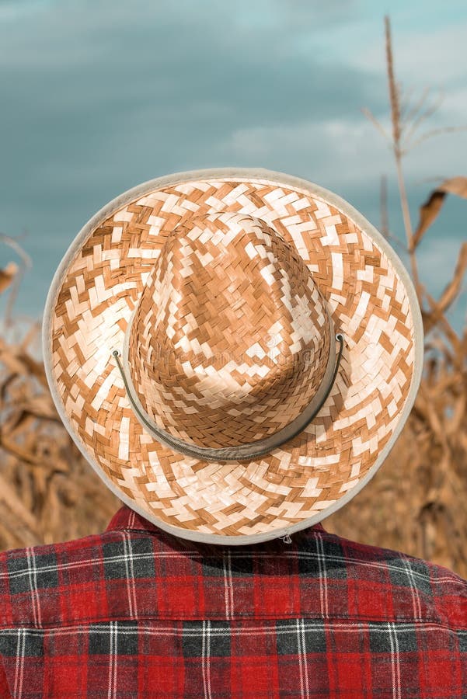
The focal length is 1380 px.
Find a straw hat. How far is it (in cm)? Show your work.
Location: (233, 352)
Edges: (81, 231), (376, 470)
Apparent size = √((376 − 81)² + (470 − 231)²) = 380 px
Physical size ≈ 35.8 cm
Distance from the camera = focal length × physical size ÷ apparent size = 1380 × 35.8 ÷ 380 = 130.0 cm
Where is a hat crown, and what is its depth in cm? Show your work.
Location: (228, 334)
Edges: (216, 446), (239, 215)
Apparent size = √((239 − 216)² + (446 − 215)²) = 232 px
Physical size ≈ 20.6 cm
Distance from the camera = focal length × physical size ÷ apparent size = 1380 × 20.6 ÷ 232 = 122.5 cm
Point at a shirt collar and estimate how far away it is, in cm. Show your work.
Location: (145, 525)
Edges: (109, 522), (324, 530)
Apparent size = √((324 − 109)² + (530 − 522)²) = 215 px
Physical size ≈ 20.4 cm
Distance from the camera = focal length × physical size ÷ apparent size = 1380 × 20.4 ÷ 215 = 130.9 cm
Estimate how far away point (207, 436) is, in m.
1.269
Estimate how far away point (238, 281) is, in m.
1.221
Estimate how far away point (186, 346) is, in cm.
122.0
